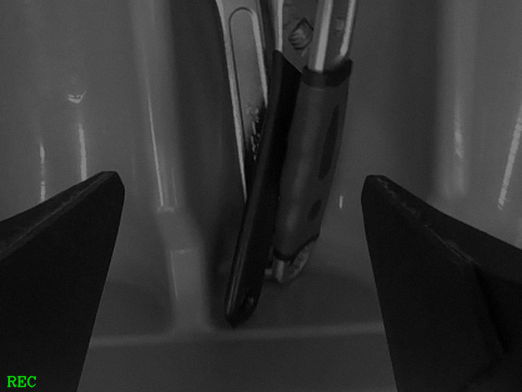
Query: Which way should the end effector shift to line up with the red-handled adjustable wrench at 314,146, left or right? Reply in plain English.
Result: I'm going with right.
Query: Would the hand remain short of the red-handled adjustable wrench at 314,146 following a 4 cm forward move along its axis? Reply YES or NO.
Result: YES
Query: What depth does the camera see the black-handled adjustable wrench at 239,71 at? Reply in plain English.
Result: That's 22.2 cm.
